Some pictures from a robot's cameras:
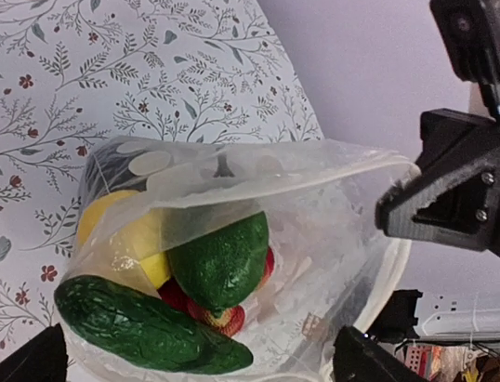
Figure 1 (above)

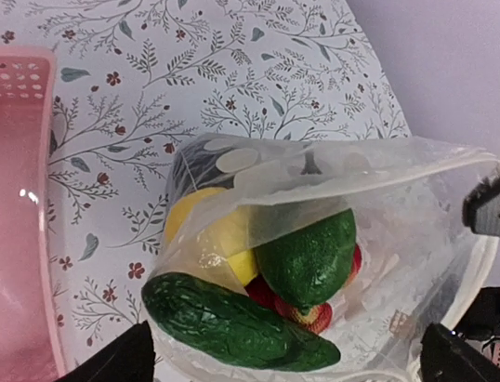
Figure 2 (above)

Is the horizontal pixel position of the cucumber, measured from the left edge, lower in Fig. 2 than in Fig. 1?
no
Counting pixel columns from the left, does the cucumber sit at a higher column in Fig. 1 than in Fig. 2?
no
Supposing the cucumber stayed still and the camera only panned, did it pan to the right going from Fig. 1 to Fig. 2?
no
